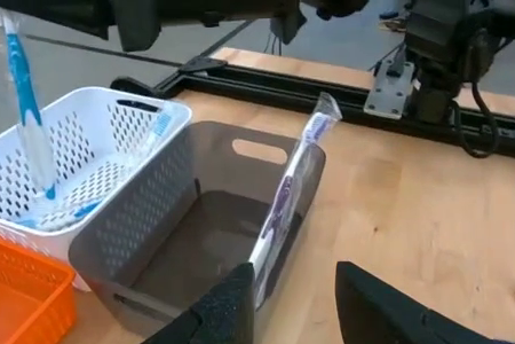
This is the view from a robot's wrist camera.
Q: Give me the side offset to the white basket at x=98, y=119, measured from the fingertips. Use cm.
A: 19.0 centimetres to the left.
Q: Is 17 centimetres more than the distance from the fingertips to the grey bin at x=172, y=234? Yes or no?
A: No.
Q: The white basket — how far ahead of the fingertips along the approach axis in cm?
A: ~32.8 centimetres.
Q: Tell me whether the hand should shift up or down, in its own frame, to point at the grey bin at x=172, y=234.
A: Down.
